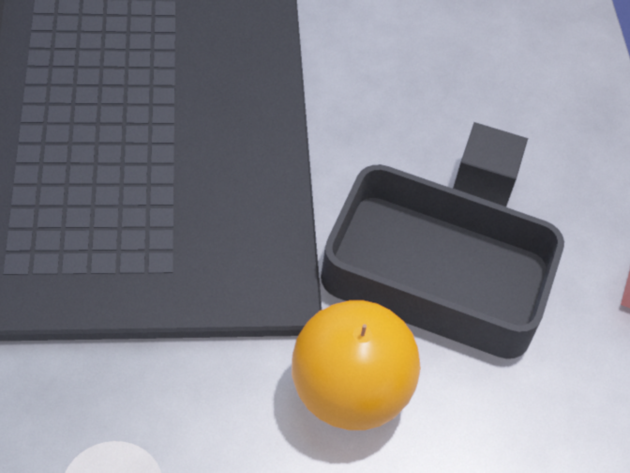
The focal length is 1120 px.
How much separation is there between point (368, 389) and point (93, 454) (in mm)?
163

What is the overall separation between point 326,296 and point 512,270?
13.5cm

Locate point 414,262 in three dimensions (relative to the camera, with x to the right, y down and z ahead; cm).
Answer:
(7.0, 1.8, 78.6)

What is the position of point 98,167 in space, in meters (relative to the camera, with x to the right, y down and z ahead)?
(-0.154, -0.049, 0.800)

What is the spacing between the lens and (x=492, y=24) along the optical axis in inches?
36.94

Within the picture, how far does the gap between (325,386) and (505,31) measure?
0.408m

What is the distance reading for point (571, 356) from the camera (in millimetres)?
755

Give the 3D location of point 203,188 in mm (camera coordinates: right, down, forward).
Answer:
(-79, -34, 798)

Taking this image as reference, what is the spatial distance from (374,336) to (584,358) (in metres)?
0.174

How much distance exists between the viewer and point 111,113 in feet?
2.724

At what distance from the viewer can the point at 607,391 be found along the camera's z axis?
74.1cm

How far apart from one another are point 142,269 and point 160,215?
0.154ft

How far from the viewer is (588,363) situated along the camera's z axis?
0.752 metres

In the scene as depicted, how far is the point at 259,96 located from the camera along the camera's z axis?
85.3cm

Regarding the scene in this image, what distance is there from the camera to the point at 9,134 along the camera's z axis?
81.2 centimetres

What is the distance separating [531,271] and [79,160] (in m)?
0.332

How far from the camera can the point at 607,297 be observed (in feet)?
2.575

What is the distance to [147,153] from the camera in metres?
0.812
